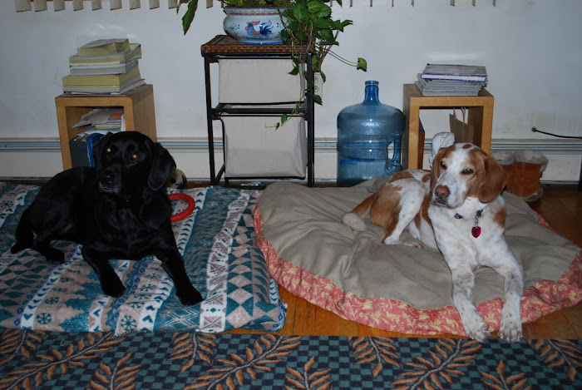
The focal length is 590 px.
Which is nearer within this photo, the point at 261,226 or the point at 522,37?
the point at 261,226

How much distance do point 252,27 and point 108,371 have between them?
209 centimetres

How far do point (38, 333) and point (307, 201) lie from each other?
58.8 inches

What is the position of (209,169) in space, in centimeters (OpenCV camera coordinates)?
(-58, -18, 421)

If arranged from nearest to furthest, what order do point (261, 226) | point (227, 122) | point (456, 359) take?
point (456, 359) < point (261, 226) < point (227, 122)

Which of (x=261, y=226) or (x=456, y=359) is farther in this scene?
(x=261, y=226)

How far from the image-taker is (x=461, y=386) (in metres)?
2.01

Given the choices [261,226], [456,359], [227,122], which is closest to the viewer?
[456,359]

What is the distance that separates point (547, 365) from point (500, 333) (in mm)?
198

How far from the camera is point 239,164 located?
3689 millimetres

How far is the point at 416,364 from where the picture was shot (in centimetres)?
213

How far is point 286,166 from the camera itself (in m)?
3.70

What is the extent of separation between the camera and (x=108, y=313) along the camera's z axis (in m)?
2.37

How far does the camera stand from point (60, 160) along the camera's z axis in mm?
4195

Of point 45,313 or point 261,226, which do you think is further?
point 261,226

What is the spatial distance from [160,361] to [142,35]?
2486 mm

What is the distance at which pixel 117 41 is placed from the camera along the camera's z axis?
3.63 m

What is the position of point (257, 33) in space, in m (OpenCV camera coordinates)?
(-0.19, -0.93, 3.41)

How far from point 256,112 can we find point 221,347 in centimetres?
168

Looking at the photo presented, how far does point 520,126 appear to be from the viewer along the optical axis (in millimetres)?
3973

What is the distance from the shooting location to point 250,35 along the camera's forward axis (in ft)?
11.2

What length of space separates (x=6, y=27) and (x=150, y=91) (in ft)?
3.46

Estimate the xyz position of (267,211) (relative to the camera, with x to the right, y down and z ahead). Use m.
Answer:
(-0.12, 0.09, 3.10)
